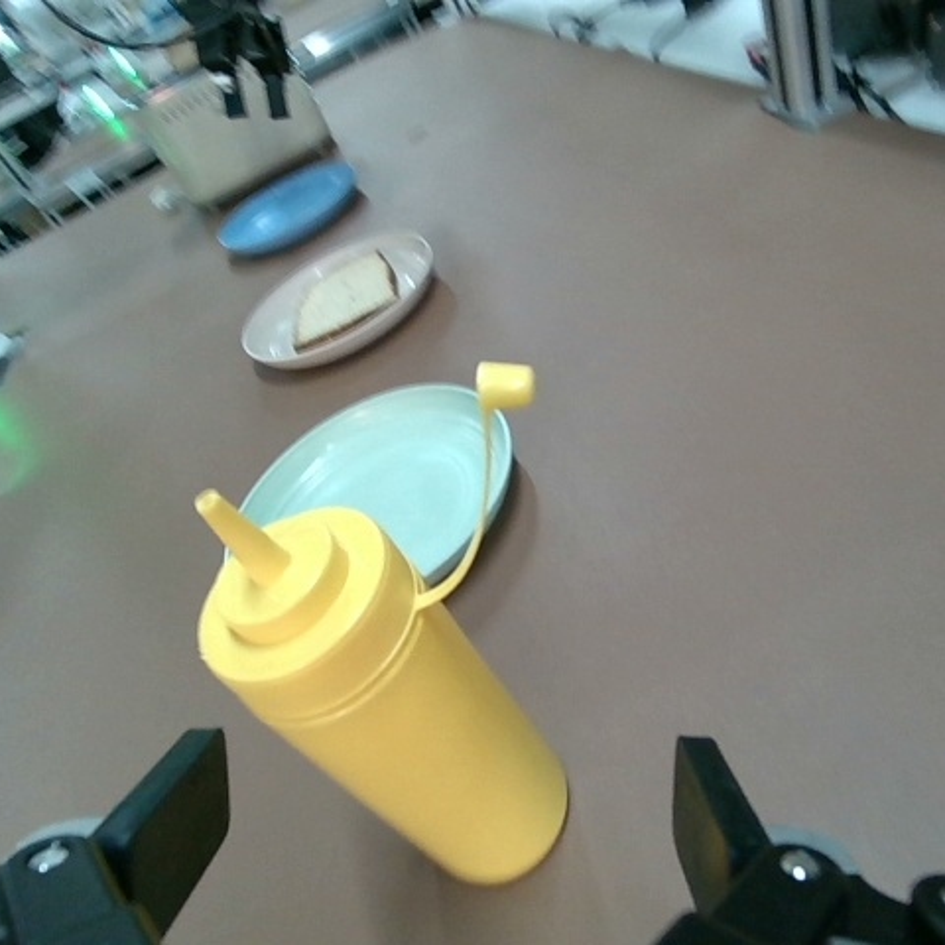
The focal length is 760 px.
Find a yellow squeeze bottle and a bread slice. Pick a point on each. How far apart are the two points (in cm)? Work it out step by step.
Yellow squeeze bottle: pixel (321, 629), depth ≈ 19.7 cm
Bread slice: pixel (361, 286), depth ≈ 72.4 cm
Gap across the image ≈ 23.8 cm
Depth gap = 72.4 − 19.7 = 52.7 cm
Straight-line distance = √(gap across the image² + depth gap²) = √(23.8² + 52.7²) = 57.8 cm
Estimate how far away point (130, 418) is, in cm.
75.2
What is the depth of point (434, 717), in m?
0.230
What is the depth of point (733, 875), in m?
0.112
